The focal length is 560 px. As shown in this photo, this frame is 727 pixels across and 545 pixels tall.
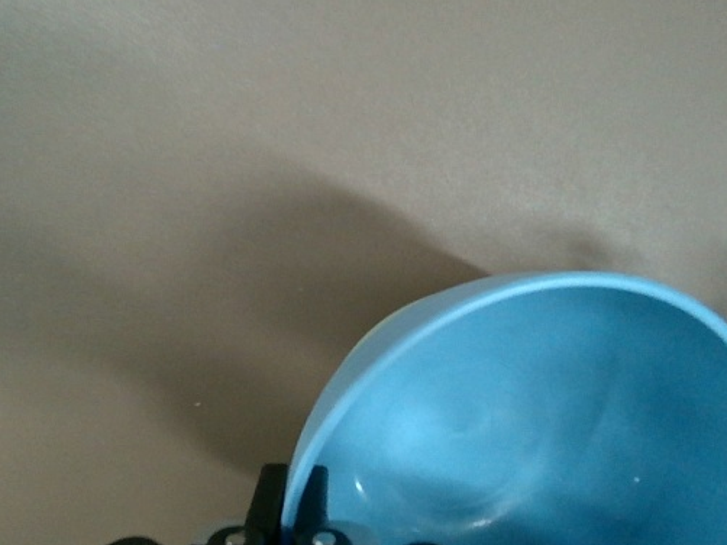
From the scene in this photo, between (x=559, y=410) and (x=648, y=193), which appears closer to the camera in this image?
(x=559, y=410)

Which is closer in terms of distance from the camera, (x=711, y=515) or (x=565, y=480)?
(x=711, y=515)

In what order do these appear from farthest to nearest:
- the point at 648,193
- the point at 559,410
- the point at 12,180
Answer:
1. the point at 648,193
2. the point at 12,180
3. the point at 559,410

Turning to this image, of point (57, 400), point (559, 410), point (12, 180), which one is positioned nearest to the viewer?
point (559, 410)

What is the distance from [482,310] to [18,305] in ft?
0.612

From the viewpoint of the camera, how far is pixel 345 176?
0.232 metres

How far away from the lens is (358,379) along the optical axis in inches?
4.91

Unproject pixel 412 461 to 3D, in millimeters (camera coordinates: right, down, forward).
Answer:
(16, 65, 190)

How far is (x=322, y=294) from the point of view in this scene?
241mm

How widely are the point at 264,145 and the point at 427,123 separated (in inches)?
2.63

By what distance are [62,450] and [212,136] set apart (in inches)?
6.02

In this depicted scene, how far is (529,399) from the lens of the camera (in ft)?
0.627

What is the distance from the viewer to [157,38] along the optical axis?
0.694 feet

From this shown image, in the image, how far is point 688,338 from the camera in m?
0.155

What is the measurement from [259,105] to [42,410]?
161 mm

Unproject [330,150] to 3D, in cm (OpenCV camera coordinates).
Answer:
(-1.3, -4.9, 23.0)

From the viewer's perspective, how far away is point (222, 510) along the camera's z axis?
0.255m

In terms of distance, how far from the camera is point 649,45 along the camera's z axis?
240 millimetres

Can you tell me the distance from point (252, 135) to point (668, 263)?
0.193m

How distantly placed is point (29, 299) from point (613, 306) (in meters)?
0.218

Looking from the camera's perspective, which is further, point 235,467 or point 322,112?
point 235,467

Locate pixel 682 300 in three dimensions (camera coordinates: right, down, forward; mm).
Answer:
(75, 7, 137)

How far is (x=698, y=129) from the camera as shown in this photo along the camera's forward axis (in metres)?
0.251
